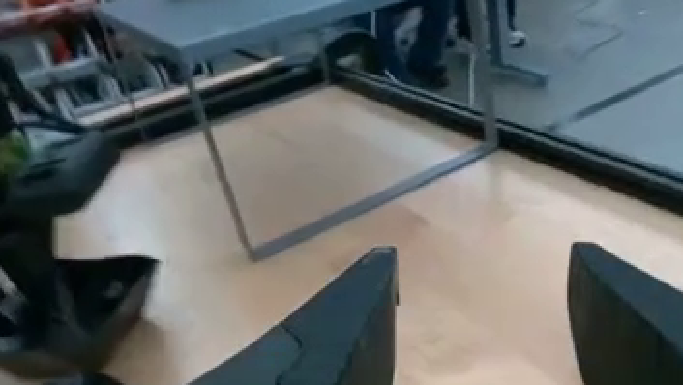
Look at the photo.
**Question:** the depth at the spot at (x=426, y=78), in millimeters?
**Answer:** The estimated depth of the spot at (x=426, y=78) from the camera is 3085 mm.

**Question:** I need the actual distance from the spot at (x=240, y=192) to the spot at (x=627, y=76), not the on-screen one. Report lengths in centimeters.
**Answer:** The distance separating the spot at (x=240, y=192) and the spot at (x=627, y=76) is roughly 260.4 cm.

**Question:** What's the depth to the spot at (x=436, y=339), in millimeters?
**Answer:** The spot at (x=436, y=339) has a depth from the camera of 332 mm.

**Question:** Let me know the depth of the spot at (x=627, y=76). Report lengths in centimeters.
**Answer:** In this image, the depth of the spot at (x=627, y=76) is roughly 268.8 cm.

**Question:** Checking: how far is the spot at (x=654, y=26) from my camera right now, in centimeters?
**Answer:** In this image, the depth of the spot at (x=654, y=26) is roughly 325.5 cm.

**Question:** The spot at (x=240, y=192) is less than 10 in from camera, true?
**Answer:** No

